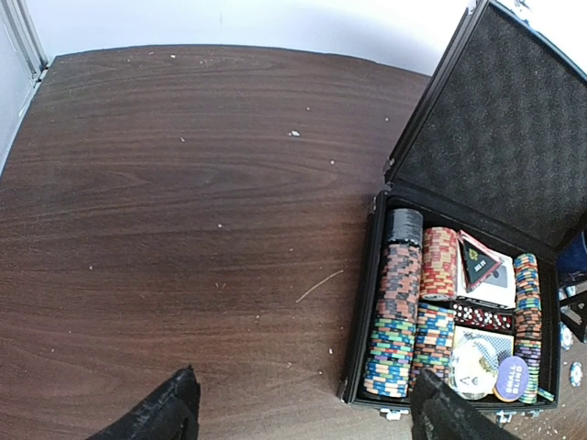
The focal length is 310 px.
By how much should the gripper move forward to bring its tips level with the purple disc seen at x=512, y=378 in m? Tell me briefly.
Estimated 0.097 m.
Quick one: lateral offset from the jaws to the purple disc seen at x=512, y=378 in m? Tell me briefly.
Looks like 0.216 m to the right.
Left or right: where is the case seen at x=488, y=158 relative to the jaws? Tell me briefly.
Looks like right.
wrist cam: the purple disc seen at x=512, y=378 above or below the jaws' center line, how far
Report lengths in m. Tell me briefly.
0.154 m down in the tool frame.
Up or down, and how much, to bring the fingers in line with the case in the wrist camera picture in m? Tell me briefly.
Moving 0.041 m up aligns it.
